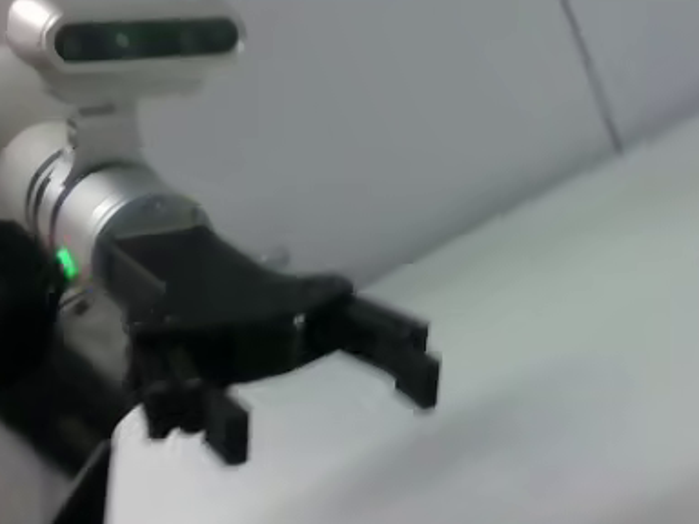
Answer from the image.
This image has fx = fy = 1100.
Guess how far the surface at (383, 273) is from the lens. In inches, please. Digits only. 34.4
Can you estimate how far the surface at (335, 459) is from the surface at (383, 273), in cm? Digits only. 25.2
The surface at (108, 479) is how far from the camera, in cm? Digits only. 78.1
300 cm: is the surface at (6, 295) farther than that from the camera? Nope
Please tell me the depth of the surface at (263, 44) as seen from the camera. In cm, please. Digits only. 84.1
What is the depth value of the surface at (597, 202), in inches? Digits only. 31.0
